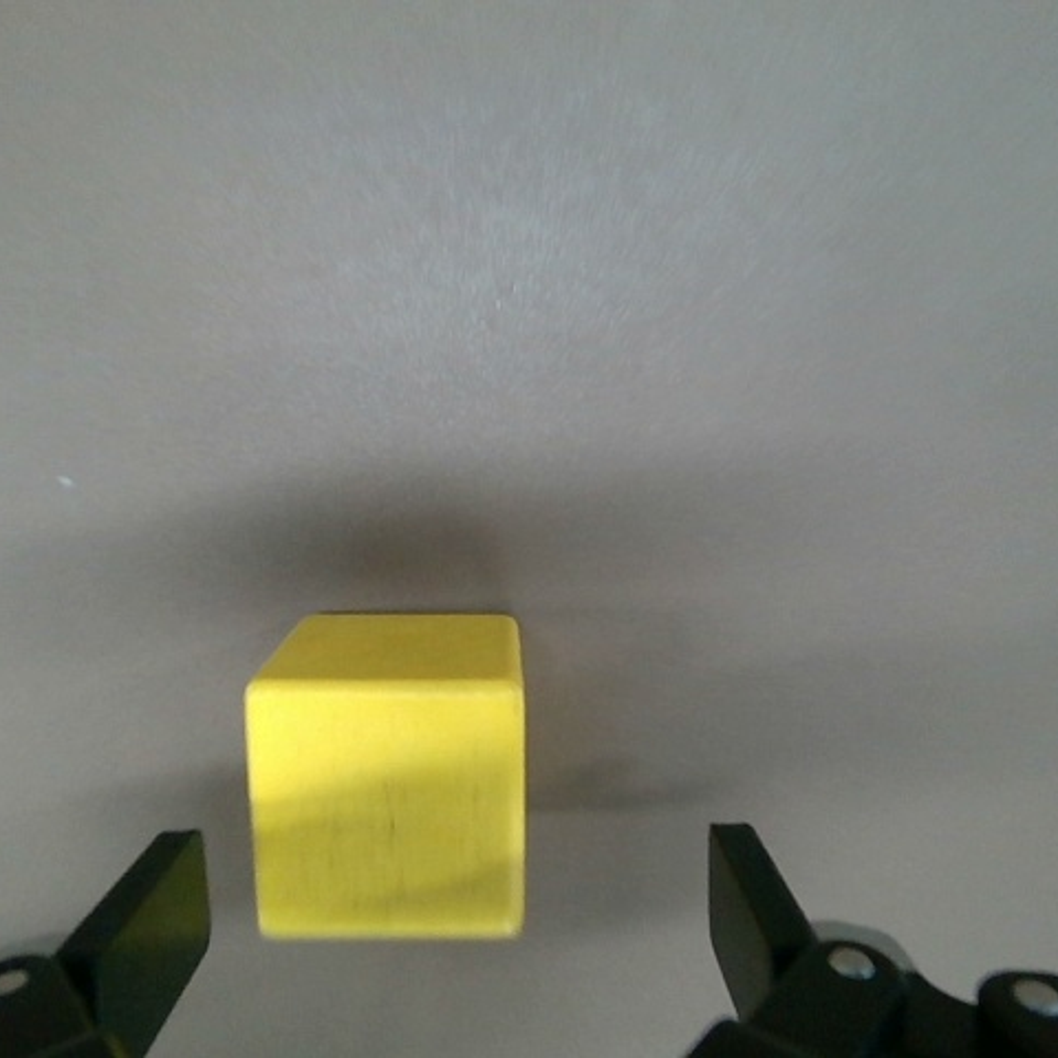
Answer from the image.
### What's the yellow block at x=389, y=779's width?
The yellow block at x=389, y=779: about 0.049 m.

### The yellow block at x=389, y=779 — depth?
Maybe 0.151 m.

